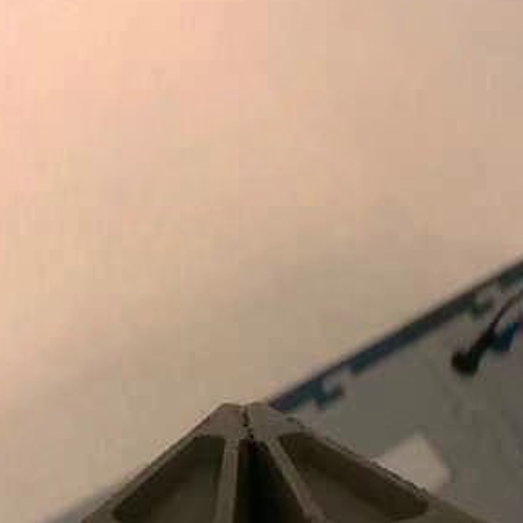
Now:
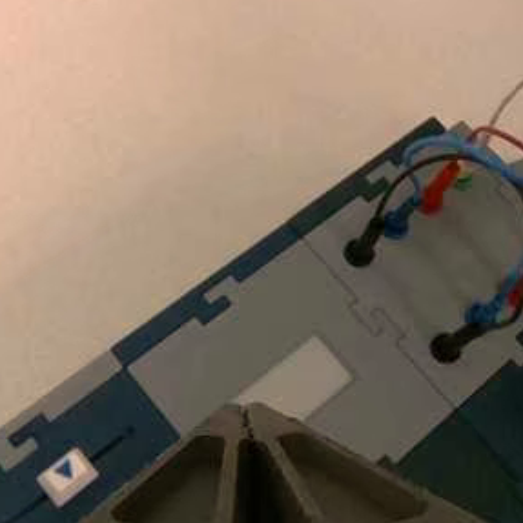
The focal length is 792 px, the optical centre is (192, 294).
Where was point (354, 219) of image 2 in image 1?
[461, 333]
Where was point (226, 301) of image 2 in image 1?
[341, 390]
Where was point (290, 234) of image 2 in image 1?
[402, 338]
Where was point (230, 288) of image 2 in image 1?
[345, 378]
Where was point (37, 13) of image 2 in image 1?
[175, 116]
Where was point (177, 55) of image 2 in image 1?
[296, 167]
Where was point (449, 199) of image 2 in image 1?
out of view
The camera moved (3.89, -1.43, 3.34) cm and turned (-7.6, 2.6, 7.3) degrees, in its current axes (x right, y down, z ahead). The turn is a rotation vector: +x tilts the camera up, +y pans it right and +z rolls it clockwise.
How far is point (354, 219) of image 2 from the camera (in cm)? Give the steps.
Match in image 1: (461, 333)
Lens distortion: small
With the camera's turn undone = (461, 333) rotated by (7.6, -2.6, -7.3) degrees = (419, 196)
Parallax in x = 419 - 354 = 65 px
Pixels from centre = 419 - 192 = 227 px
Depth = (focal length × move right - pixels from centre × move ahead) / parallax = (792 × 3.89 - 227 × 3.34) / 65 = (3080.88 - 758.18) / 65 = 2322.7 / 65 = 35.7 cm
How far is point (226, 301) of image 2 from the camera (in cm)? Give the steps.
Match in image 1: (341, 390)
Lens distortion: small
With the camera's turn undone = (341, 390) rotated by (7.6, -2.6, -7.3) degrees = (308, 267)
Parallax in x = 308 - 226 = 82 px
Pixels from centre = 308 - 192 = 116 px
Depth = (focal length × move right - pixels from centre × move ahead) / parallax = (792 × 3.89 - 116 × 3.34) / 82 = (3080.88 - 387.44) / 82 = 2693.44 / 82 = 32.8 cm
